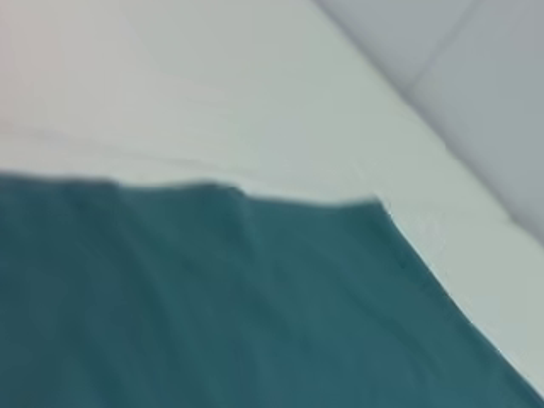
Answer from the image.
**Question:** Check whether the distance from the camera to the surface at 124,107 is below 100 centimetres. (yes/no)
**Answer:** yes

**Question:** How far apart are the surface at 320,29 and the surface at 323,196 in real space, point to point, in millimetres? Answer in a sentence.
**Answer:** The surface at 323,196 lies at a distance from the surface at 320,29 of about 416 millimetres.

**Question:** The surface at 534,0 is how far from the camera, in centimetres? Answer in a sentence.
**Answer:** Measured from the camera, the surface at 534,0 is 102.5 centimetres away.

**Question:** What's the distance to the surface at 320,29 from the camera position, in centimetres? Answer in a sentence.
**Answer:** The distance from the camera to the surface at 320,29 is 109.5 centimetres.

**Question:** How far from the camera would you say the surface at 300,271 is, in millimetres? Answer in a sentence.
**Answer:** From the viewpoint of this photo, the surface at 300,271 is 574 millimetres away.

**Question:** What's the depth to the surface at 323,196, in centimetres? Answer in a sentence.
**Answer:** From the lens, the surface at 323,196 is about 71.9 centimetres away.

